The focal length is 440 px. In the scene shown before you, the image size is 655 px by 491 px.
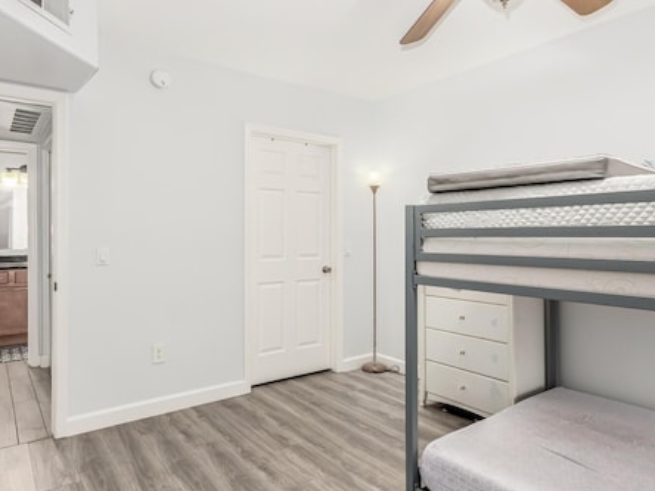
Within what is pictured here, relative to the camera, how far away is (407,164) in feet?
12.8

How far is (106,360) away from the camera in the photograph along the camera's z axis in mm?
2774

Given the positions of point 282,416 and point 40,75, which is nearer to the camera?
point 40,75

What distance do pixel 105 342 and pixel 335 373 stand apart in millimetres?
1981

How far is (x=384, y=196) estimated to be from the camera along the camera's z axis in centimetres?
410

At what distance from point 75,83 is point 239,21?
1031 millimetres

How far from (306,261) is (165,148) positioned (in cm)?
154

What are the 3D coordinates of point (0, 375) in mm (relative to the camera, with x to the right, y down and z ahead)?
(-2971, 1176, 3843)

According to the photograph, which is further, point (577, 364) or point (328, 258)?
point (328, 258)

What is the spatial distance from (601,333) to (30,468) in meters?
3.33

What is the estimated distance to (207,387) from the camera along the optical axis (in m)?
3.21

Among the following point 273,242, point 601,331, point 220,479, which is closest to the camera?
point 220,479

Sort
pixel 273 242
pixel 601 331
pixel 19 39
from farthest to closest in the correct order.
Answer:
pixel 273 242 > pixel 601 331 > pixel 19 39

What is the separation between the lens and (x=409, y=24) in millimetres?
2671

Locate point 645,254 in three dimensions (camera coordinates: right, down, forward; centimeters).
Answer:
(97, 2, 142)

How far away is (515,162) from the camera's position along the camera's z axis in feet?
10.5

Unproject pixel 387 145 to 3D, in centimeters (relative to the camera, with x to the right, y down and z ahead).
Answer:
(54, -94, 410)

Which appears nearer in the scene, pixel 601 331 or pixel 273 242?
pixel 601 331

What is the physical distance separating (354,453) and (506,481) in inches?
39.8

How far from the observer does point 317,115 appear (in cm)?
384

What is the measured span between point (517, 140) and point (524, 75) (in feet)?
1.46

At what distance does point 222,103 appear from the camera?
3.26 meters

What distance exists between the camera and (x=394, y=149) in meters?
4.02
